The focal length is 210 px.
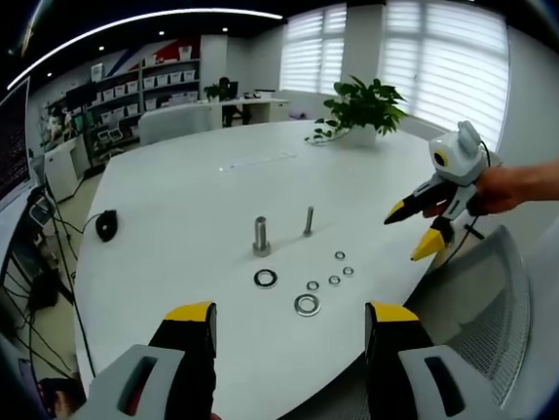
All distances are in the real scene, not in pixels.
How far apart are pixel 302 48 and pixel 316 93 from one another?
1.053 m

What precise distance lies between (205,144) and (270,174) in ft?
1.448

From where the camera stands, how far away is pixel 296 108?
11.710 feet

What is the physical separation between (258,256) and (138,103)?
452.0cm

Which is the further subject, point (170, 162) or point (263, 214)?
point (170, 162)

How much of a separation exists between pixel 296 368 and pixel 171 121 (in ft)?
3.916

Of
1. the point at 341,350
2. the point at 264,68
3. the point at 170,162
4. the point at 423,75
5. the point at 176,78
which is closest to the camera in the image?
the point at 341,350

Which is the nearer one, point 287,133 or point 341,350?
point 341,350

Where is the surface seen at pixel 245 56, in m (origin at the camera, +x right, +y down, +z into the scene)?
(-0.855, -3.788, 4.002)

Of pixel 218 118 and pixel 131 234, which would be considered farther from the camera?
pixel 218 118

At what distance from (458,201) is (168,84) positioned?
4712 mm

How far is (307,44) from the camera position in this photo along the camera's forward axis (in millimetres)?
2893

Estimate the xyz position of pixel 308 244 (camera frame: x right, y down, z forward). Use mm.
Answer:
(52, 62, 371)

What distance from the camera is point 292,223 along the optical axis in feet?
1.378

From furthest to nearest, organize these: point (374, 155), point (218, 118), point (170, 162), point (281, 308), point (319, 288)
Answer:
point (218, 118) → point (374, 155) → point (170, 162) → point (319, 288) → point (281, 308)

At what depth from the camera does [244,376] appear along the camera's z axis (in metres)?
0.178

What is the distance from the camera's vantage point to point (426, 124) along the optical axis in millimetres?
1833

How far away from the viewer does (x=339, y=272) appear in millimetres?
318

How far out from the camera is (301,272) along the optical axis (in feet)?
1.043

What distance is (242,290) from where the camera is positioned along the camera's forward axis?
11.15 inches

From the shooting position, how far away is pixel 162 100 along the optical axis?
3.312 m

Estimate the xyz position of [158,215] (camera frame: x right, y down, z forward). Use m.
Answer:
(-0.281, 0.012, 0.420)

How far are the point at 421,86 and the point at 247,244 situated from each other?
271.8 cm
